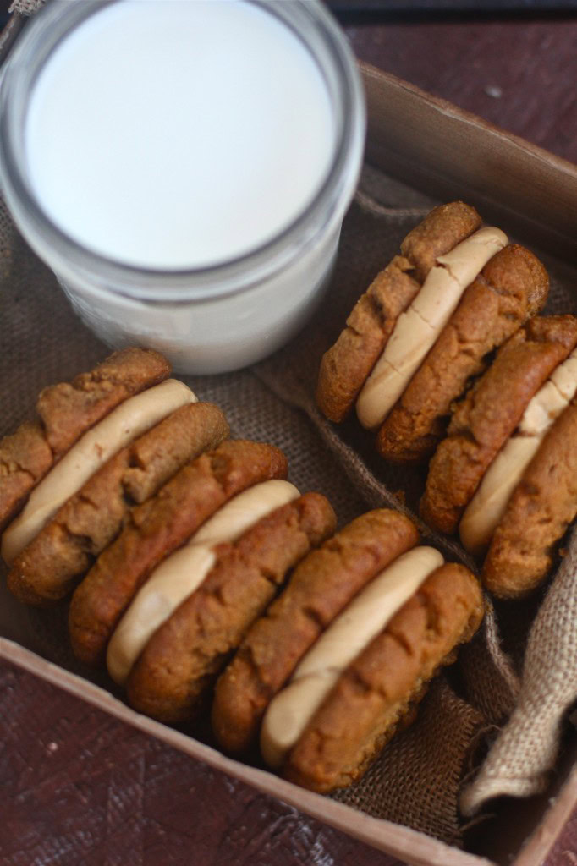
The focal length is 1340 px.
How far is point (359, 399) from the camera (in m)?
0.314
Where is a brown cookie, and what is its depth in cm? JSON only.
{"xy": [302, 619], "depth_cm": 27.9}
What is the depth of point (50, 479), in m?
0.291
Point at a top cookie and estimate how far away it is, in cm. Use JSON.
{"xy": [464, 351], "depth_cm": 29.8}
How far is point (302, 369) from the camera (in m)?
0.359
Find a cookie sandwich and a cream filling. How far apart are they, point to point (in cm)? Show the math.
Cookie sandwich: at (347, 652), depth: about 27.4 cm
Cream filling: at (340, 649), depth: about 27.4 cm
Offset across the image: about 0.1 cm
Depth offset = 27.4 - 27.4 = 0.0 cm
Straight-line distance = sqrt(offset across the image^2 + depth offset^2) = sqrt(0.1^2 + 0.0^2) = 0.1 cm
